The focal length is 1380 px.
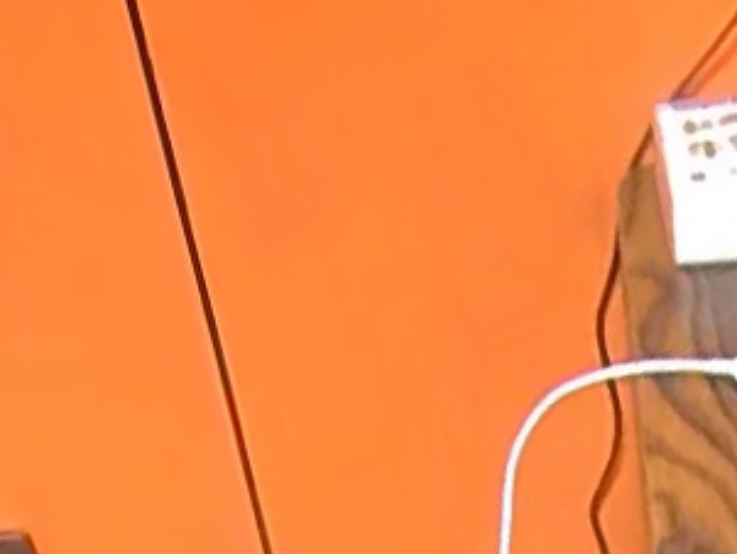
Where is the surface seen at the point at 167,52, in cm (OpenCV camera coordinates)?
(-6.3, -7.1, 44.5)

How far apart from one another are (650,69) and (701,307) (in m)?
0.10

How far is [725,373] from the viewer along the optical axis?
1.615ft

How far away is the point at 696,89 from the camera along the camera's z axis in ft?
1.91

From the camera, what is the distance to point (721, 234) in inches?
21.28

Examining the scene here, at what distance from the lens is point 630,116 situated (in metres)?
0.59

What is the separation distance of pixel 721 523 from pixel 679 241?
136 mm

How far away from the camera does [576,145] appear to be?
0.59 meters

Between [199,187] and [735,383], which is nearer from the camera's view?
[735,383]

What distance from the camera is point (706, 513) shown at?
0.45 m

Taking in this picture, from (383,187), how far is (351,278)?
0.228ft

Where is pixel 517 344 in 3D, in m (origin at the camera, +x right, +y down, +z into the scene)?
(0.075, 0.034, 0.695)

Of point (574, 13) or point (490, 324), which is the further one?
point (490, 324)

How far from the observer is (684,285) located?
550 millimetres

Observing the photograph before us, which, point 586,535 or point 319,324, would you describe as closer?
point 319,324

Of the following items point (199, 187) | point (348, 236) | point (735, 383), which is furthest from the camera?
point (348, 236)

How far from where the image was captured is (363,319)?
0.67 metres

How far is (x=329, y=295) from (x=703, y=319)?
0.18 m

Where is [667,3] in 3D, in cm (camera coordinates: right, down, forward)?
(11.5, -10.5, 53.2)

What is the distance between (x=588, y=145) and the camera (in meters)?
0.60

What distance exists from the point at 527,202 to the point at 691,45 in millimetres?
104

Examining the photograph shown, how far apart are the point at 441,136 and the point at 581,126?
0.216 ft

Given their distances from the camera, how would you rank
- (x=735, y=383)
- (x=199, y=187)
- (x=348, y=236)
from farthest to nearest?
1. (x=348, y=236)
2. (x=199, y=187)
3. (x=735, y=383)
